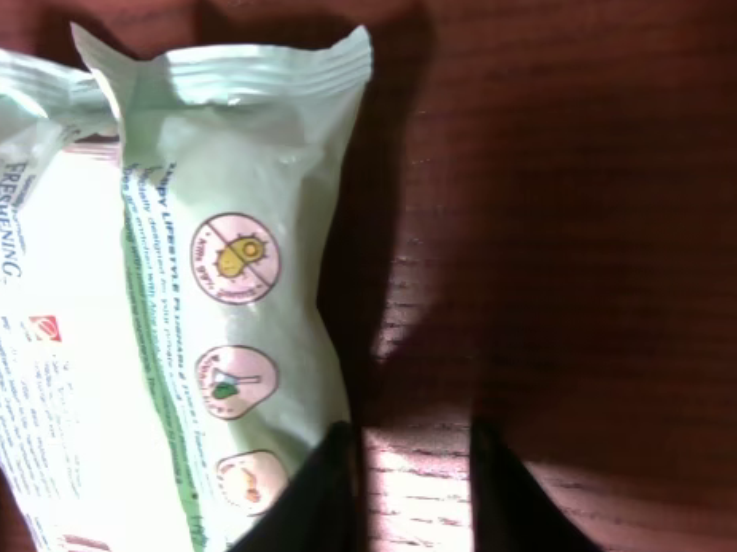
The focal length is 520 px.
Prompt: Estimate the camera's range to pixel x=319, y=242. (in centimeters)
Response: 8.7 cm

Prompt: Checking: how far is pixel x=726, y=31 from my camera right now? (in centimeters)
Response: 7.4 cm

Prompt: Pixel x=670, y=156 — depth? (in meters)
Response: 0.080 m

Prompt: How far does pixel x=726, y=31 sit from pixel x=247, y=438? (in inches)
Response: 3.9 in

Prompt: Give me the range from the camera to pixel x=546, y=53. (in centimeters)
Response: 8.3 cm

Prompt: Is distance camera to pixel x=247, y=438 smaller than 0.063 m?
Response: no

